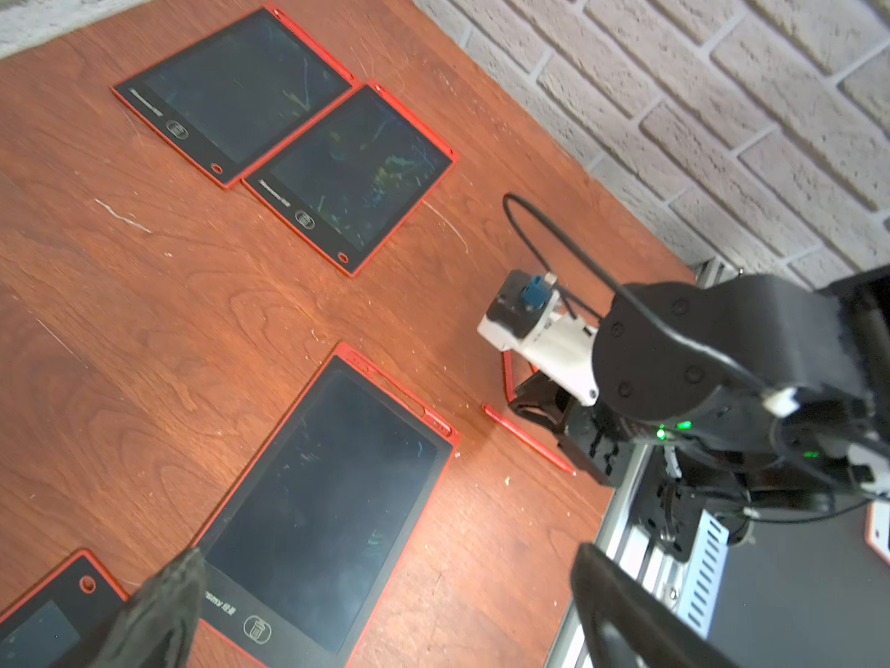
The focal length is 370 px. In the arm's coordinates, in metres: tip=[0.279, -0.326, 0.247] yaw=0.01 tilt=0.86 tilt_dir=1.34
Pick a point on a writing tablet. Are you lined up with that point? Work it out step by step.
Writing tablet: at (301, 541)
Going straight down, the gripper lands at: (317, 512)
Gap right in the picture ≈ -0.010 m
Gap up in the picture ≈ -0.019 m
Picture right, in the arm's axes = (cos(yaw), sin(yaw)) = (cos(0.01), sin(0.01)) = (1.000, 0.010)
Picture up, in the arm's axes = (-sin(yaw), cos(yaw)) = (-0.010, 1.000)
Move = gap right * picture right + gap up * picture up = -0.010 * (1.000, 0.010) + (-0.019) * (-0.010, 1.000) = (-0.010, -0.019) m
Goal = tip + move = (0.279, -0.326) + (-0.010, -0.019) = (0.269, -0.345) m
Distance to move = sqrt((-0.010)^2 + (-0.019)^2) = 0.021 m
Lined up (within 0.02 m)? 0.021 >= 0.02, so no
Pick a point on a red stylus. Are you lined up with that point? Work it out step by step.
Red stylus: at (494, 413)
Going straight down, the gripper lands at: (317, 512)
Gap right in the picture ≈ 0.167 m
Gap up in the picture ≈ 0.082 m
Picture right, in the arm's axes = (cos(yaw), sin(yaw)) = (cos(0.01), sin(0.01)) = (1.000, 0.010)
Picture up, in the arm's axes = (-sin(yaw), cos(yaw)) = (-0.010, 1.000)
Move = gap right * picture right + gap up * picture up = 0.167 * (1.000, 0.010) + 0.082 * (-0.010, 1.000) = (0.166, 0.084) m
Goal = tip + move = (0.279, -0.326) + (0.166, 0.084) = (0.445, -0.242) m
Distance to move = sqrt(0.166^2 + 0.084^2) = 0.186 m
Lined up (within 0.02 m)? 0.186 >= 0.02, so no
